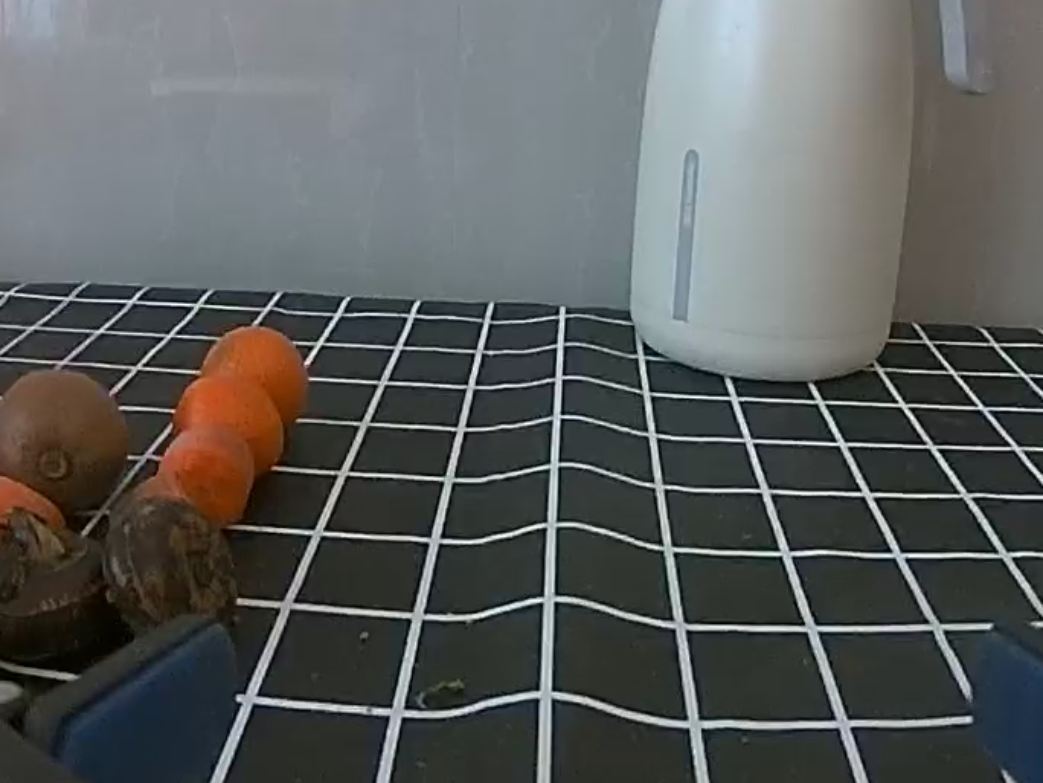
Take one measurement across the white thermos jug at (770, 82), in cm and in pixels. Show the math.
Actual size ≈ 12.4 cm
Endpoints: (650, 66), (913, 101)
Apparent size = √((913 - 650)² + (101 - 66)²) = 265 px
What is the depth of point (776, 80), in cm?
48.7
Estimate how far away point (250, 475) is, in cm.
36.3
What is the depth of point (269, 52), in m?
0.608
